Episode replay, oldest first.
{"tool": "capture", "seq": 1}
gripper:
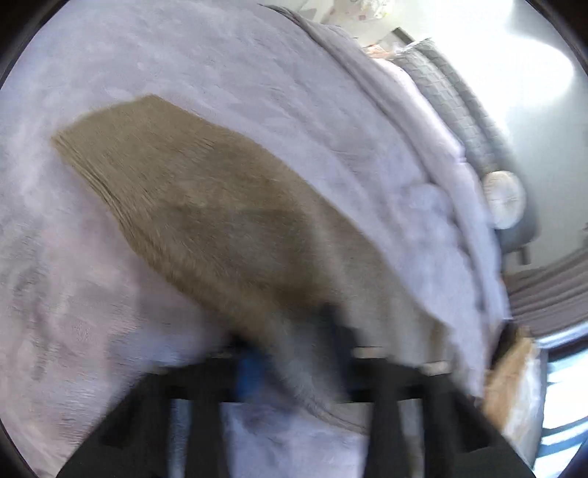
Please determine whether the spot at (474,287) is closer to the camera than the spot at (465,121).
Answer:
Yep
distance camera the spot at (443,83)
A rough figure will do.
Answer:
29 inches
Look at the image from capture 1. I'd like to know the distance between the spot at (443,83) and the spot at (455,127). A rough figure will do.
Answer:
10 inches
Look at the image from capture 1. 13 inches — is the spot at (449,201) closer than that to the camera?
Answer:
Nope
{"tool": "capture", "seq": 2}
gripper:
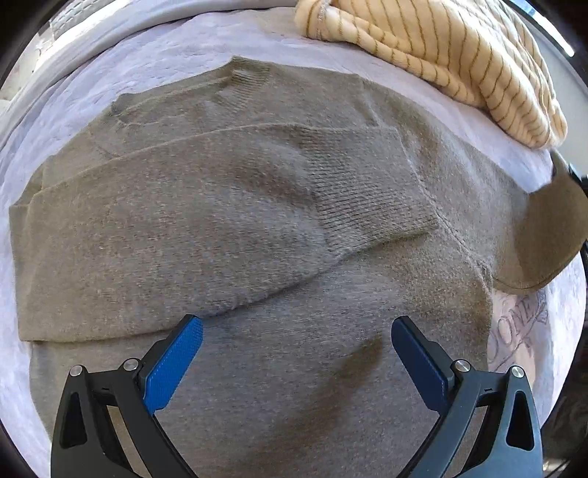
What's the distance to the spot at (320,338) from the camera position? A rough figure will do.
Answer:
5 inches
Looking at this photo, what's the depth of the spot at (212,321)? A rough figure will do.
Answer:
4 inches
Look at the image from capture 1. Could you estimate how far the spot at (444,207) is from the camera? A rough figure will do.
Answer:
15 inches
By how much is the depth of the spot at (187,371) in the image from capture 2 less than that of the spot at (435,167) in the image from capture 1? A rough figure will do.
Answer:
12 inches
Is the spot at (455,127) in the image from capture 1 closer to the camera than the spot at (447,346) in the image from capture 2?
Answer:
Nope
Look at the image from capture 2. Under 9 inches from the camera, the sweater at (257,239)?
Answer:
Yep
